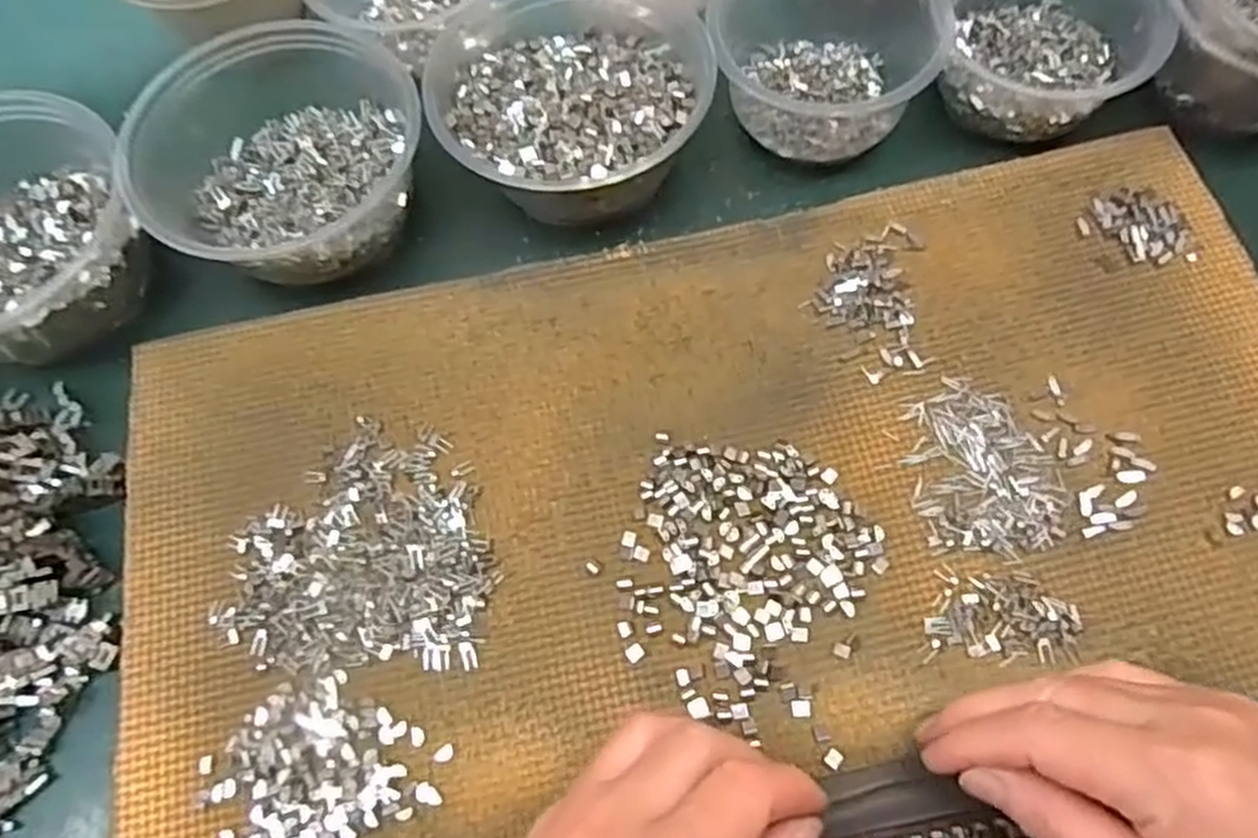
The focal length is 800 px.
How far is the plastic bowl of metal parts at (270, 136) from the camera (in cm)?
39.0
